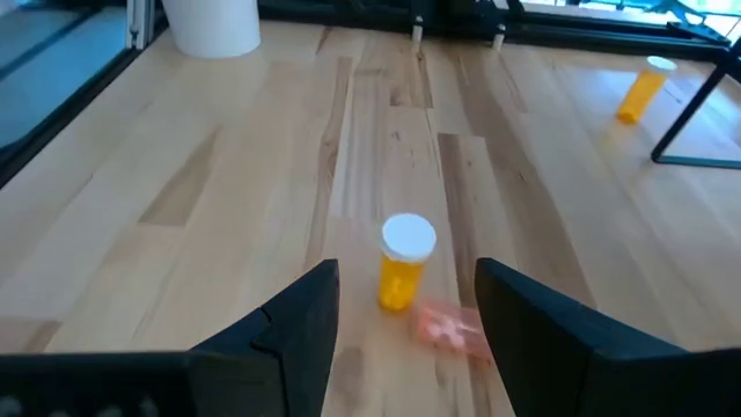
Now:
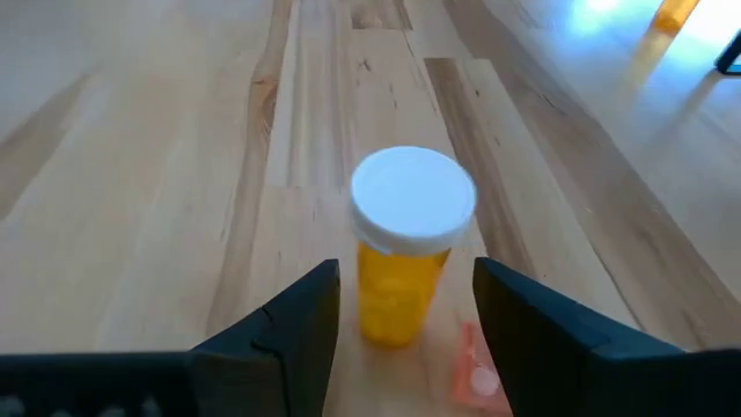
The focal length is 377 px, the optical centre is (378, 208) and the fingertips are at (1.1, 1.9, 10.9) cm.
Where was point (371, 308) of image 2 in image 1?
[384, 290]
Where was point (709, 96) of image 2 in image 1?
[640, 178]
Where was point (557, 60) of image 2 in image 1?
[534, 143]
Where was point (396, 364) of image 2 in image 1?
[396, 320]
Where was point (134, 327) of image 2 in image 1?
[257, 292]
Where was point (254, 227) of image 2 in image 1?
[322, 242]
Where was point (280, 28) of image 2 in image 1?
[341, 101]
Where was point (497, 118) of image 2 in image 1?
[479, 183]
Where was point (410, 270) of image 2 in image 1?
[404, 269]
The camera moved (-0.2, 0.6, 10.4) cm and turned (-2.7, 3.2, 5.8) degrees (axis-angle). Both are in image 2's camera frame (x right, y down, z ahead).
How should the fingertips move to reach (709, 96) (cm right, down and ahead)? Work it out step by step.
In image 1: (640, 178)
Lens distortion: small
Without the rotation = (640, 178) rotated by (2.7, -3.2, -5.8) degrees = (606, 137)
Shift in x = 606 − 709 = -103 px
Pixels from centre = 606 − 378 = 228 px
Depth = (focal length × move right − pixels from centre × move ahead) ÷ shift = (377 × (-0.2) − 228 × 10.4) ÷ (-103) = (-75.4 − 2371.2) ÷ (-103) = -2446.6 ÷ (-103) = 23.8 cm
Right of the camera ≈ 21.2 cm
Down from the camera ≈ -7.2 cm
From the fingertips = (right, down, depth) − fingertips = (21.2, -7.2, 23.8) − (1.1, 1.9, 10.9) = (20.1, -9.1, 12.9) cm
Between the fingers? no
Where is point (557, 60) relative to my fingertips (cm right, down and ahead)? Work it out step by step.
In image 1: (534, 143)
Lens distortion: small
Without the rotation = (534, 143) rotated by (2.7, -3.2, -5.8) degrees = (503, 112)
Shift in x = 503 − 557 = -54 px
Pixels from centre = 503 − 378 = 125 px
Depth = (focal length × move right − pixels from centre × move ahead) ÷ shift = (377 × (-0.2) − 125 × 10.4) ÷ (-54) = (-75.4 − 1300) ÷ (-54) = -1375.4 ÷ (-54) = 25.5 cm
Right of the camera ≈ 12.3 cm
Down from the camera ≈ -10.2 cm
From the fingertips = (right, down, depth) − fingertips = (12.3, -10.2, 25.5) − (1.1, 1.9, 10.9) = (11.2, -12.1, 14.6) cm
Between the fingers? no
